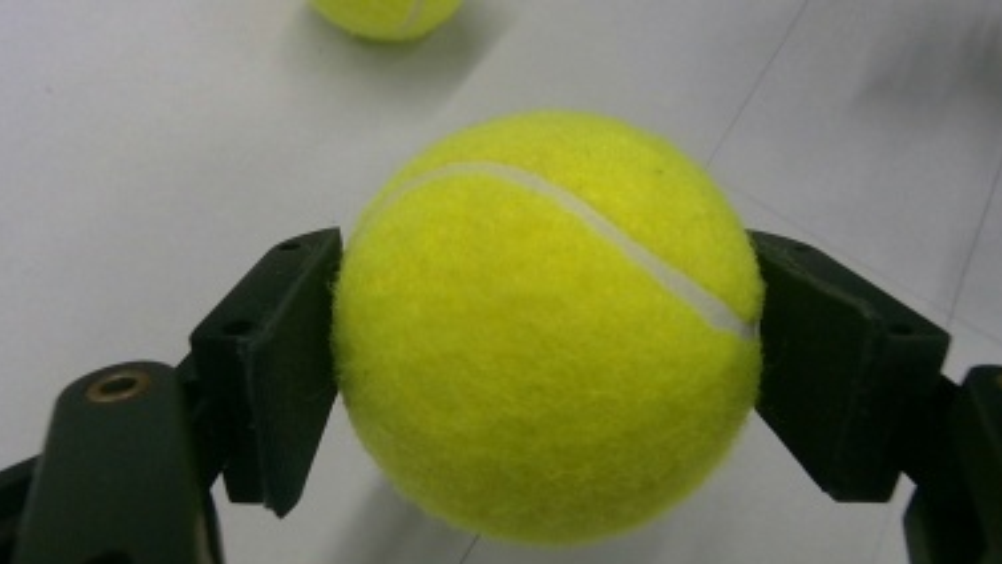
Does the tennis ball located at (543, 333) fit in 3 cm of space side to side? No
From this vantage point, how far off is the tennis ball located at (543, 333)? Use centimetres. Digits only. 7.7
